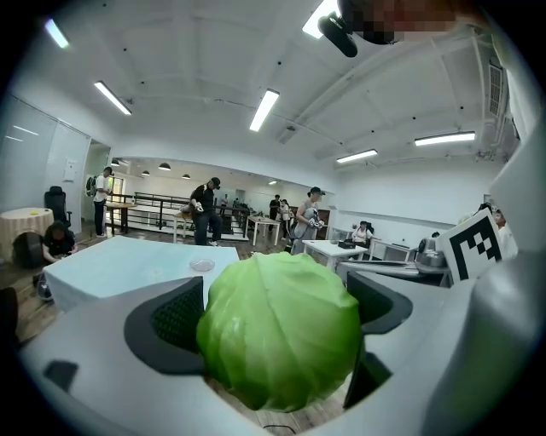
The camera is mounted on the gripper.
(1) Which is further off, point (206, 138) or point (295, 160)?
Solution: The more distant is point (295, 160).
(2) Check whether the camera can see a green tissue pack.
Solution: no
